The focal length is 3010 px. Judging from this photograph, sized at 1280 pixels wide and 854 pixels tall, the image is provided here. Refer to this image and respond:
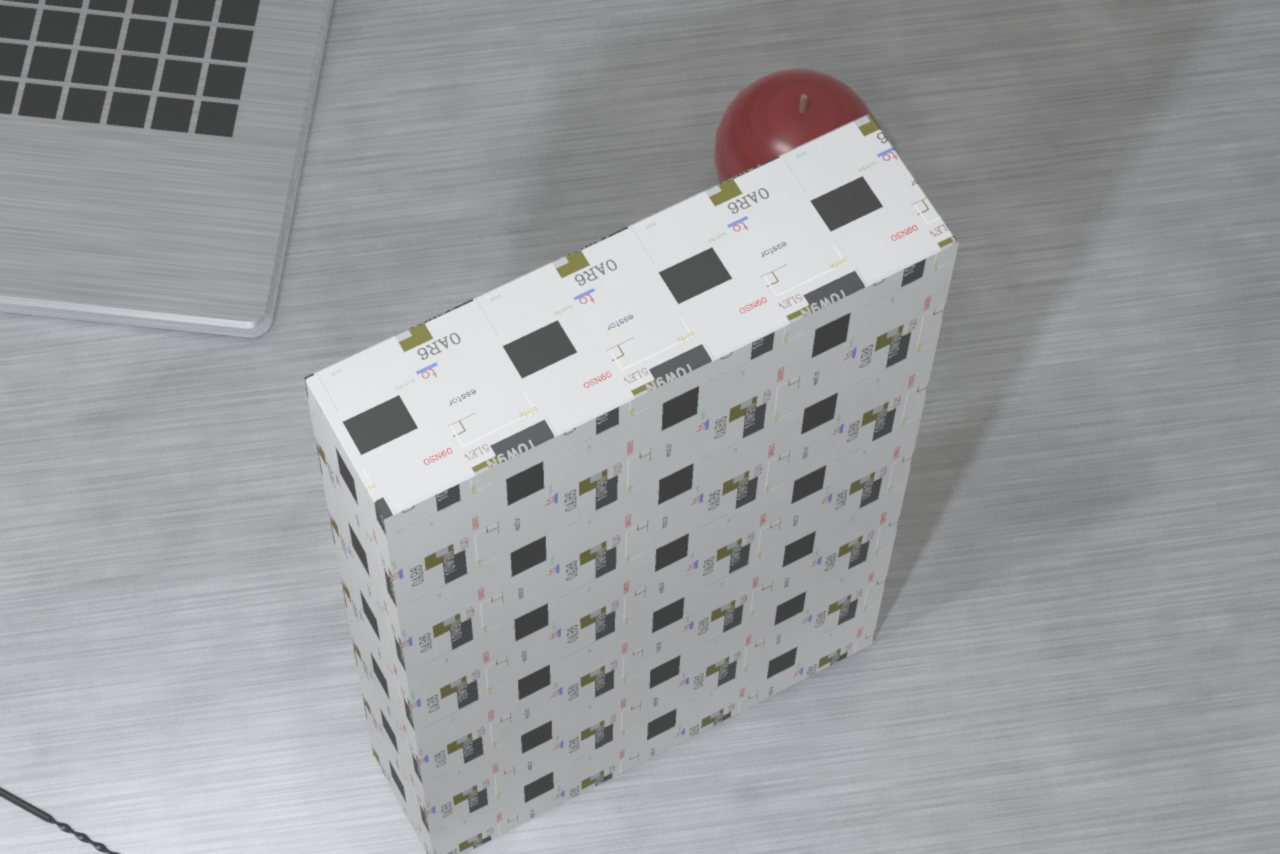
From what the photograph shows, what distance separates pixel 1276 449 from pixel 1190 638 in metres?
0.094

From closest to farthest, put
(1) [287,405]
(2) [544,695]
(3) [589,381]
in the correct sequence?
(3) [589,381] → (2) [544,695] → (1) [287,405]

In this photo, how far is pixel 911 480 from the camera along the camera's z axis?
4.012ft

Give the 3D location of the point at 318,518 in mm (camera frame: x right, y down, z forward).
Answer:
(-129, 37, 1211)

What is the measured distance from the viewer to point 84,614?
3.908ft

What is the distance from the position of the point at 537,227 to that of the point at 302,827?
28.0 centimetres

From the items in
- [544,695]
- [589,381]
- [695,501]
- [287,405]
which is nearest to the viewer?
[589,381]

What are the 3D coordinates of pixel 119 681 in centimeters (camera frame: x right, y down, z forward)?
(-20.4, 10.0, 117.9)

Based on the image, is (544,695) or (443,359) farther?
(544,695)

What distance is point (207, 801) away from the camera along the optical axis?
115.7 centimetres

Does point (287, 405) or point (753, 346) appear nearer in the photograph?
point (753, 346)

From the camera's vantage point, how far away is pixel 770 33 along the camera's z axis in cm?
132.0

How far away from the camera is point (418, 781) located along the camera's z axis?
1068 mm

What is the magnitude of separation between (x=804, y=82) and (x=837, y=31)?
0.307 ft

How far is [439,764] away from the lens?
41.48 inches

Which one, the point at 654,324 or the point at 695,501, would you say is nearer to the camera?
the point at 654,324

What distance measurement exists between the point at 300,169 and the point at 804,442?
37.9 centimetres

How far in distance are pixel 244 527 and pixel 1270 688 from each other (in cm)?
41.2

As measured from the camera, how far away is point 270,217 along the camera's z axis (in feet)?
4.135

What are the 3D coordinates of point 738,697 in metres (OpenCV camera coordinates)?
(0.038, 0.104, 1.160)

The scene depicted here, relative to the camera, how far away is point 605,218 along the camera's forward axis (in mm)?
1276

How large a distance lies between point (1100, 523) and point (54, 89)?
0.478 m

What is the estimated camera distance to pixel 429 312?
1.255m
